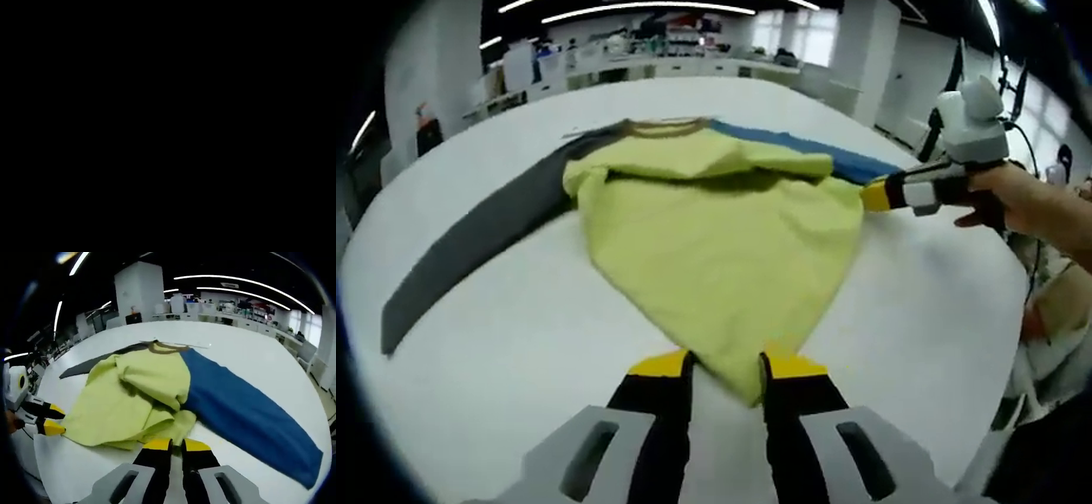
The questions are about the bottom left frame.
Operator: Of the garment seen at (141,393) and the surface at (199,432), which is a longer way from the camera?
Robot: The garment seen at (141,393) sits farther back.
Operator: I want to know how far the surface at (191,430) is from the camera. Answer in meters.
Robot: 0.127m from the camera.
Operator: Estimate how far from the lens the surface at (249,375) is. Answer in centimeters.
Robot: 20.0cm.
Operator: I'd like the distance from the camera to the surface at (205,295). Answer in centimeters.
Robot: Its depth is about 465.0cm.
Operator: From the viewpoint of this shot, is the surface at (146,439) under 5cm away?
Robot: no
